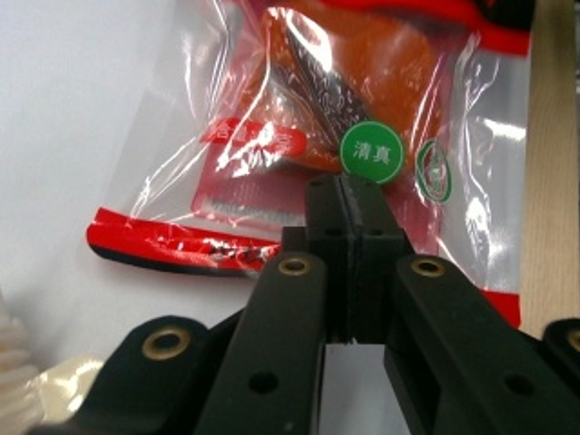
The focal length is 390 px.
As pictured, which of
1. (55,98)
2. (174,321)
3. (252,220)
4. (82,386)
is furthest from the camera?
(55,98)

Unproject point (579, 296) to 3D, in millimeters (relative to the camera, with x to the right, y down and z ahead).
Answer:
(99, 27, 128)

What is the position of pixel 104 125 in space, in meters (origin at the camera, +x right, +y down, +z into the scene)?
(-0.062, -0.031, 0.135)

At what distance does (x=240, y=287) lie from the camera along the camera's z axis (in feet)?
0.369

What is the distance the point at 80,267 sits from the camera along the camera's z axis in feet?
0.370

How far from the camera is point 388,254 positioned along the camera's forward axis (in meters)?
0.076

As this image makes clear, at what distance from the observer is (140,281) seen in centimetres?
11.2

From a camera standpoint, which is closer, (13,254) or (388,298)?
(388,298)

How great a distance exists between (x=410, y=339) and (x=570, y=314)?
0.297ft

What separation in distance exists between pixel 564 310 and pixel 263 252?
103 millimetres

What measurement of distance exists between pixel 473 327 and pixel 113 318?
90 millimetres

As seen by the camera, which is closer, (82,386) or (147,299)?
(82,386)

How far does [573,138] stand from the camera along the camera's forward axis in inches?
6.41

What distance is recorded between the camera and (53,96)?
5.45 inches

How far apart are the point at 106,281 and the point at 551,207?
0.156 meters

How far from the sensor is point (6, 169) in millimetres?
125

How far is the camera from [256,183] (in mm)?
111
